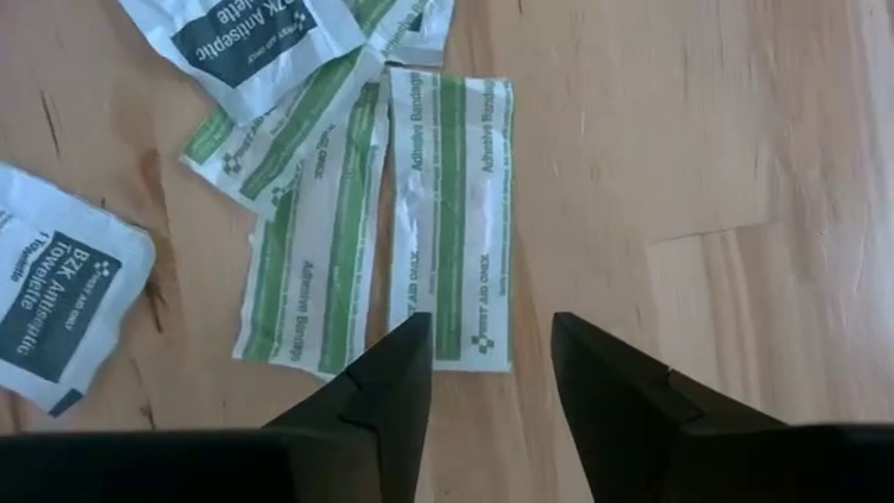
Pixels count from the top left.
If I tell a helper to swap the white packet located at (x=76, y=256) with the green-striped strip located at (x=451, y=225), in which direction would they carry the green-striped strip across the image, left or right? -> left
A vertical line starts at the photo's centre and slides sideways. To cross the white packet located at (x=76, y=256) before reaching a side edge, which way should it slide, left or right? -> left
